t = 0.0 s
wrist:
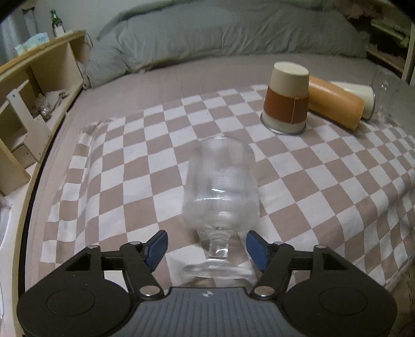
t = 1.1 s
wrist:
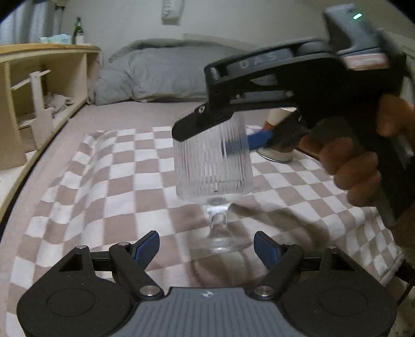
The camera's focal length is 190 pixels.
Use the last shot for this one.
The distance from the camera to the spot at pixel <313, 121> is 11.7 cm.
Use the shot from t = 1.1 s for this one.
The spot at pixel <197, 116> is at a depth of 13.8 cm.
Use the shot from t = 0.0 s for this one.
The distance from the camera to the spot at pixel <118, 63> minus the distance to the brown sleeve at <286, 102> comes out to 40.4 cm.
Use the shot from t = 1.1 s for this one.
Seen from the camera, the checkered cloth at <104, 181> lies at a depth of 25.4 cm.
